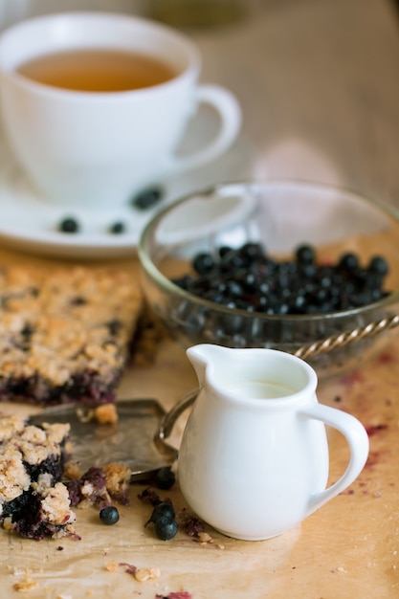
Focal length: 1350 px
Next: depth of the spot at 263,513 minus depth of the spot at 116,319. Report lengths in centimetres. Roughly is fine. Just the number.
-16
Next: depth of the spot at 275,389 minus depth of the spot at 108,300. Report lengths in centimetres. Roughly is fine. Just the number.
-16
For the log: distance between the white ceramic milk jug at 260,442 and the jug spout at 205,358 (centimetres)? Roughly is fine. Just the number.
4
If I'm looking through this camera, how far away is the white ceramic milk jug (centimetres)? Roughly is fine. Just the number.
55
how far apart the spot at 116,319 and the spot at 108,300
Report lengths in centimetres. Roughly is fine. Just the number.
2
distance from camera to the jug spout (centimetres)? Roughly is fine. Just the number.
57
